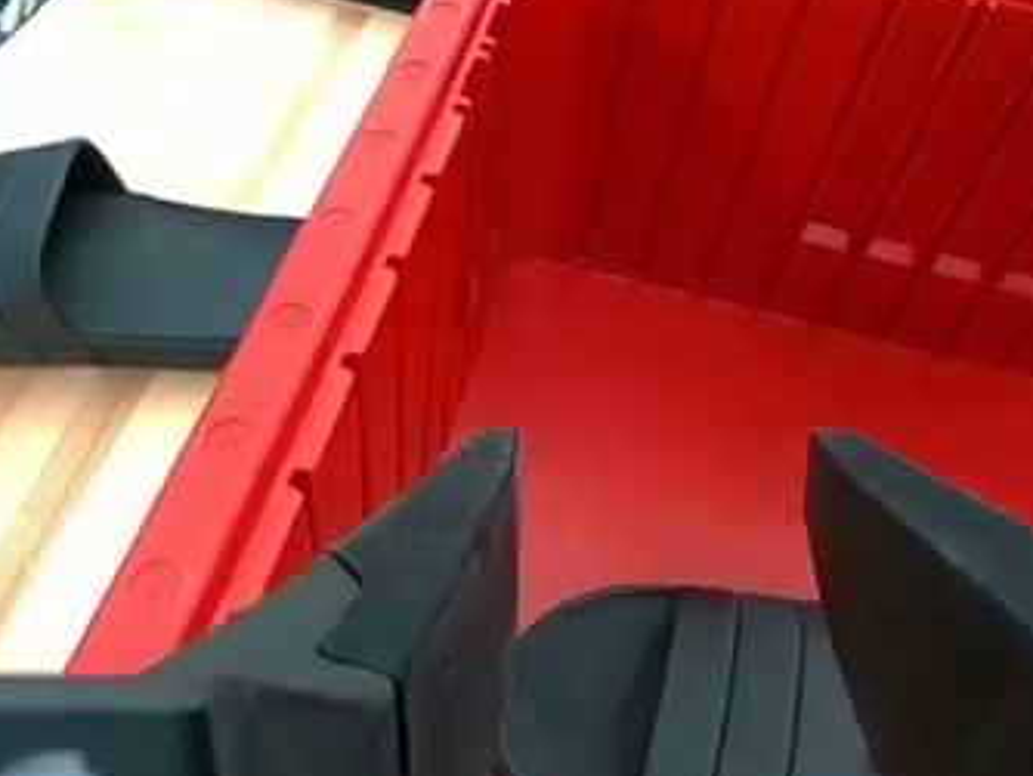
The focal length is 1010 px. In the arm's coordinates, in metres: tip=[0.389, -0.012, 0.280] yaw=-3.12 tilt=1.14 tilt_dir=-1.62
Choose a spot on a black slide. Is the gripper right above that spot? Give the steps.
Black slide: at (666, 709)
Where the gripper would land: below the image
Error right in the image ~ 0.058 m
Error up in the image ~ 0.074 m
Image right, in the arm's axes = (cos(yaw), sin(yaw)) = (cos(-3.12), sin(-3.12)) = (-1.000, -0.022)
Image up, in the arm's axes = (-sin(yaw), cos(yaw)) = (0.022, -1.000)
Move = error right * image right + error up * image up = 0.058 * (-1.000, -0.022) + 0.074 * (0.022, -1.000) = (-0.056, -0.075) m
Goal = tip + move = (0.389, -0.012) + (-0.056, -0.075) = (0.333, -0.087) m
Distance to move = sqrt((-0.056)**2 + (-0.075)**2) = 0.094 m
Lined up (within 0.02 m)? 0.094 >= 0.02, so no
